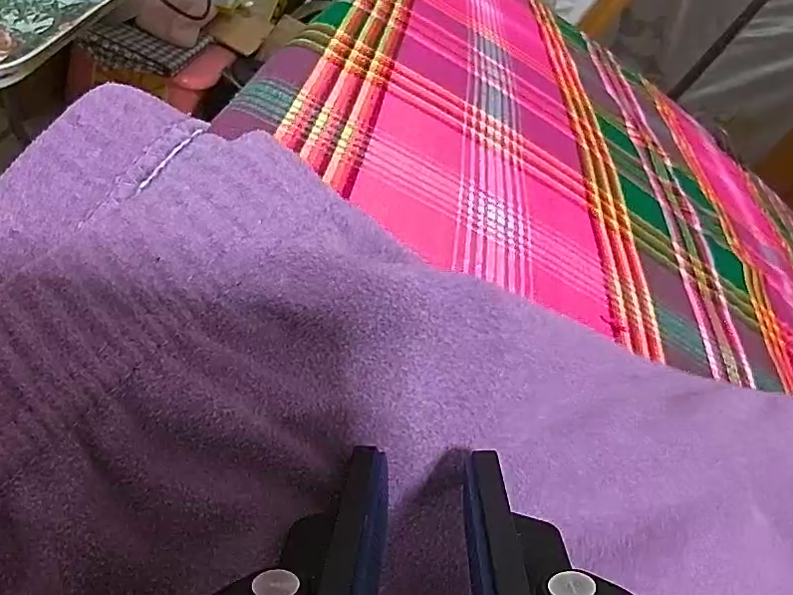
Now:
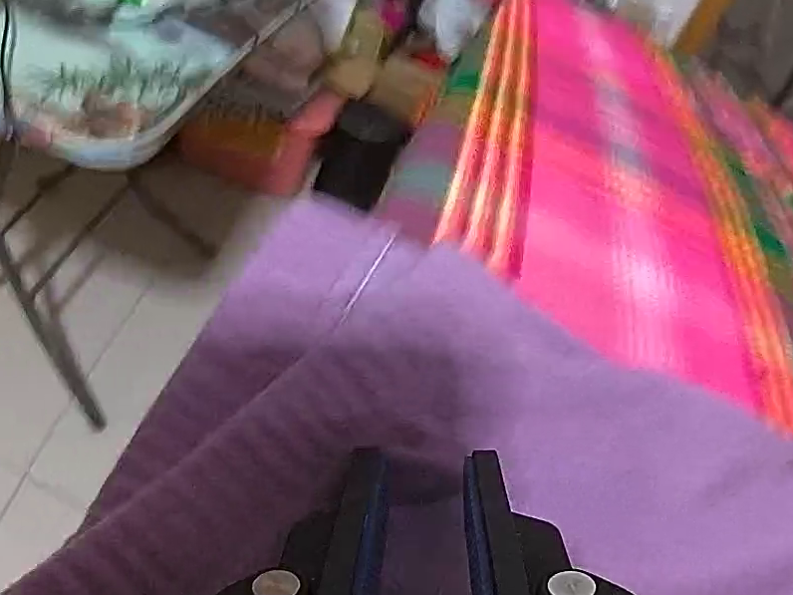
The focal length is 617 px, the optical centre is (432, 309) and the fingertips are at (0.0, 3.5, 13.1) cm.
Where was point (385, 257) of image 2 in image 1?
[190, 143]
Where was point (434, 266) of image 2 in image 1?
[243, 154]
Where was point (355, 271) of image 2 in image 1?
[154, 153]
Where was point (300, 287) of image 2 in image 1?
[92, 164]
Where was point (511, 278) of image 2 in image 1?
[345, 194]
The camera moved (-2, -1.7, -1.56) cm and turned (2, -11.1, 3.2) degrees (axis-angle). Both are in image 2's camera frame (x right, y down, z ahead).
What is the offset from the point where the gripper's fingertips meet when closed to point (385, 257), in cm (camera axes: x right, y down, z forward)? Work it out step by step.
Match in image 1: (190, 143)
Lens distortion: too large to triangulate
Depth by eye ≈ 14.8 cm
Right of the camera = (x - centre x) × depth / focal length = (385 - 432) × 14.8 / 617 = -1.1 cm
Down from the camera = (y - centre y) × depth / focal length = (257 - 309) × 14.8 / 617 = -1.2 cm
From the fingertips = (right, down, depth) - fingertips = (-1.1, -1.2, 14.8) - (0.0, 3.5, 13.1) = (-1.1, -4.7, 1.7) cm
Between the fingers? no
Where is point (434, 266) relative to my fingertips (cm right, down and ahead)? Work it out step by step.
Match in image 1: (243, 154)
Lens distortion: too large to triangulate
Depth by eye ≈ 15.3 cm
Right of the camera = (x - centre x) × depth / focal length = (434 - 432) × 15.3 / 617 = 0.0 cm
Down from the camera = (y - centre y) × depth / focal length = (266 - 309) × 15.3 / 617 = -1.1 cm
From the fingertips = (right, down, depth) - fingertips = (0.0, -1.1, 15.3) - (0.0, 3.5, 13.1) = (0.0, -4.6, 2.2) cm
Between the fingers? no
